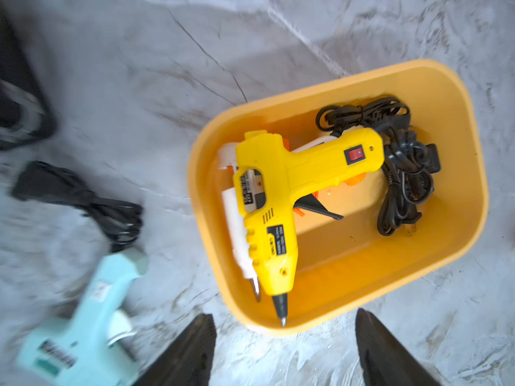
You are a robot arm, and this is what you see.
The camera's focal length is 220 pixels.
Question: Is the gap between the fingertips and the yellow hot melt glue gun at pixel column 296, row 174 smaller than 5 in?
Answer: Yes

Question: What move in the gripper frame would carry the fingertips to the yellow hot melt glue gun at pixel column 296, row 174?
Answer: Right by 0.3 in, then up by 1.3 in, then forward by 3.2 in

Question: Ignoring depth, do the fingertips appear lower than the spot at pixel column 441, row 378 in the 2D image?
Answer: No

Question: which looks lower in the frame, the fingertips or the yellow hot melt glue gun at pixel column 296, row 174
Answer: The fingertips

